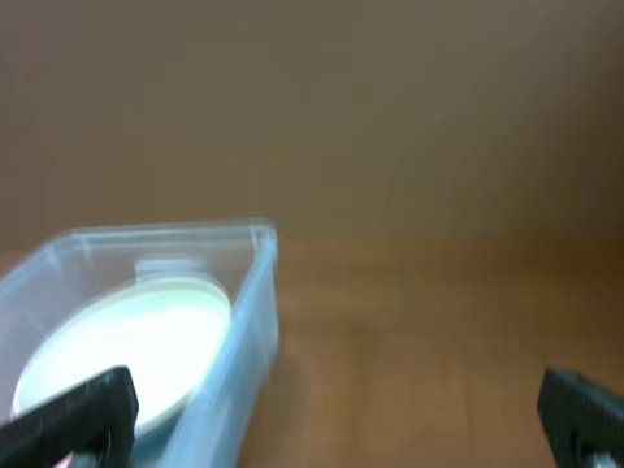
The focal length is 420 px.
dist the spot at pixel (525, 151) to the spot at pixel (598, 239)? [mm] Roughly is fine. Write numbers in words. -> one hundred eighty-eight millimetres
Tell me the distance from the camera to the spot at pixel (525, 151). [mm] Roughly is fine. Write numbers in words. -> five hundred eighty-seven millimetres
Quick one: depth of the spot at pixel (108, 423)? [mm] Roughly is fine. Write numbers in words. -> eighty-seven millimetres
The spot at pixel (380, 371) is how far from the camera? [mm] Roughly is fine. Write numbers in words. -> four hundred fifty-three millimetres
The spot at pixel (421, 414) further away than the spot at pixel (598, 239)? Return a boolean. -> false
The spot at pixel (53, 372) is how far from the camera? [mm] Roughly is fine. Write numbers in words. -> four hundred thirty-six millimetres
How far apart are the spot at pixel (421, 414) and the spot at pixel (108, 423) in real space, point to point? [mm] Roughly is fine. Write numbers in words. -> three hundred seventy millimetres
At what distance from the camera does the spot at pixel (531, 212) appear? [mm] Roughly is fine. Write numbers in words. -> six hundred thirty-four millimetres
